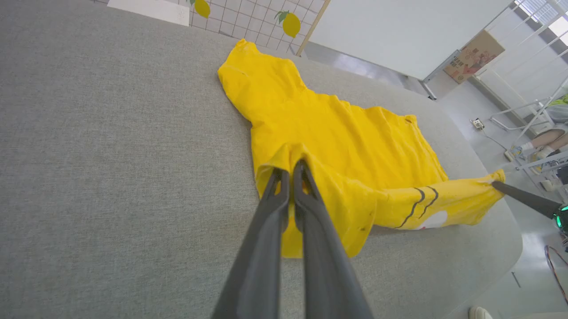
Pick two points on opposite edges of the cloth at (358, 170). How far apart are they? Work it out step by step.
True size ~ 37.1 cm
Edge pixels: (223, 87), (446, 225)
Apparent size = sqrt((446 - 223)**2 + (225 - 87)**2) = 262 px
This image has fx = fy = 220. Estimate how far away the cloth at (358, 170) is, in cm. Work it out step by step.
Depth = focal length * true size / apparent size = 220 * 37.1 / 262 = 31.2 cm
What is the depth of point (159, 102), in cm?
24.6
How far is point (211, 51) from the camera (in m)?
0.331
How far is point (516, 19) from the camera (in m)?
2.389
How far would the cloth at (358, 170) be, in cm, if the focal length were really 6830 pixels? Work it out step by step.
Depth = focal length * true size / apparent size = 6830 * 37.1 / 262 = 967.1 cm
